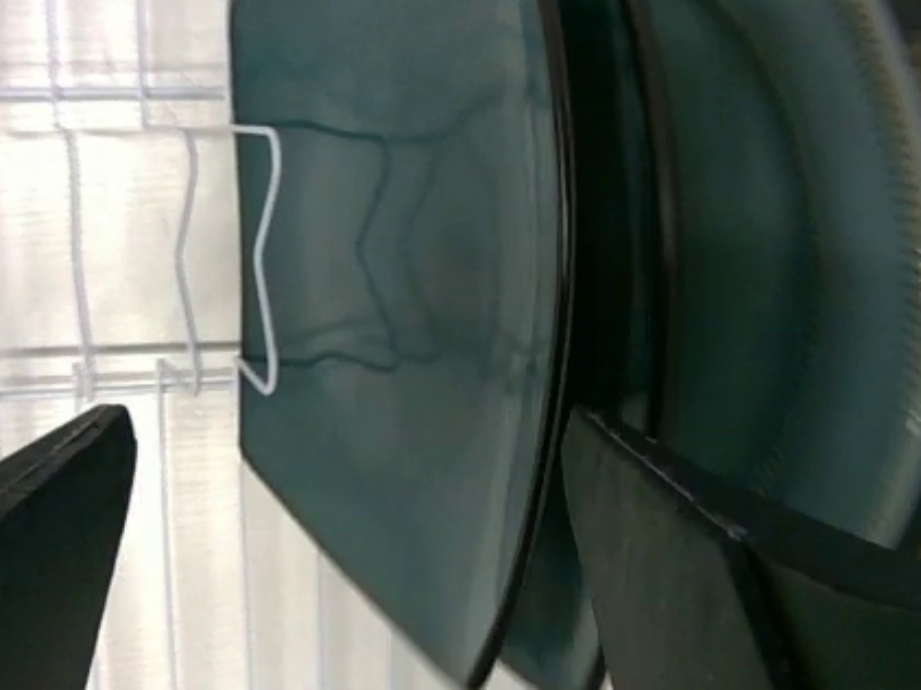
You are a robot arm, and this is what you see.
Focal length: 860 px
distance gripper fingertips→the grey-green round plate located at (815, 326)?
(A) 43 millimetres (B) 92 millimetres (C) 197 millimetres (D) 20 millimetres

B

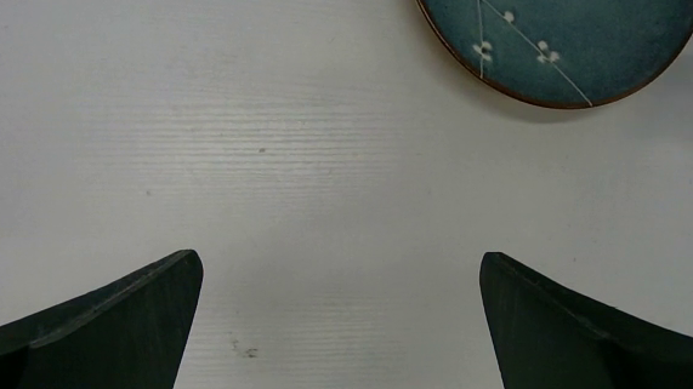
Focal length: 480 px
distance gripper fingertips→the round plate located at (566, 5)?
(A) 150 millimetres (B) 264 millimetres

B

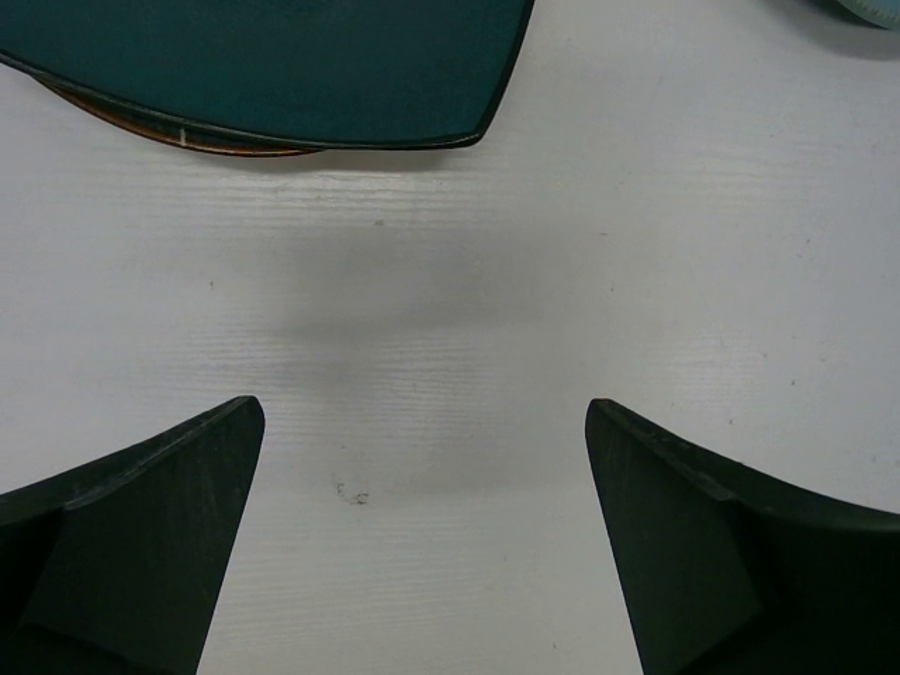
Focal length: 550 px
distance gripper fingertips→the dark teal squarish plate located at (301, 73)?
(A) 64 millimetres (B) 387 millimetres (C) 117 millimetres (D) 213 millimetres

C

